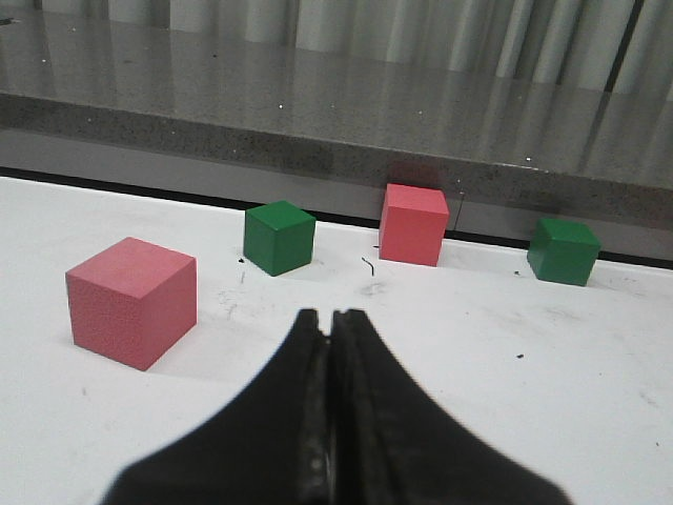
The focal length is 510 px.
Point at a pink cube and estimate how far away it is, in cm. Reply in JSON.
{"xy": [131, 294], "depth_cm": 32.3}
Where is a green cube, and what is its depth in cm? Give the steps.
Position in the image: (279, 228)
Edges: (277, 275), (281, 201)
Apparent size = √((281 - 277)² + (275 - 201)²) = 74 px
Real size ≈ 7.2 cm
Depth = focal length · real size / apparent size = 510 · 7.2 / 74 = 49.6 cm
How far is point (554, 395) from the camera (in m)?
0.377
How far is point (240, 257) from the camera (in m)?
0.495
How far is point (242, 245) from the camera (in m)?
0.516
